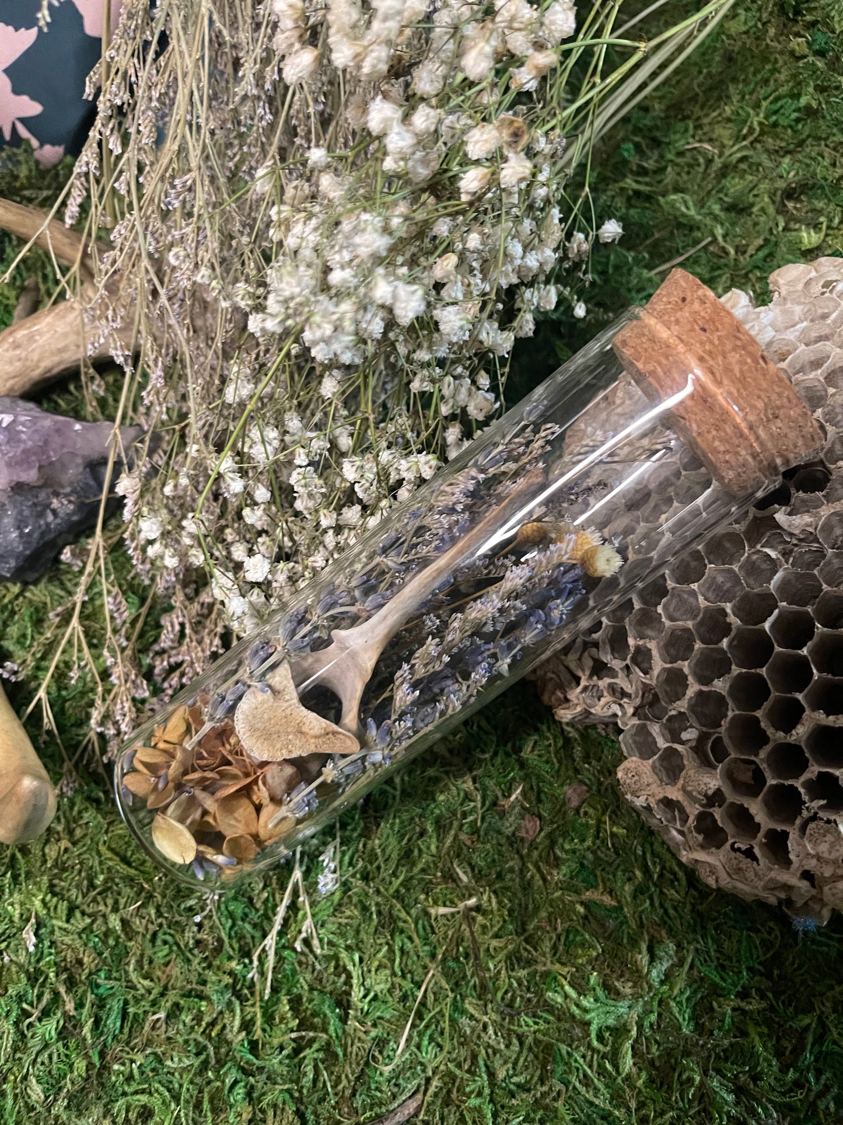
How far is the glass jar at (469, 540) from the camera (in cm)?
14.9
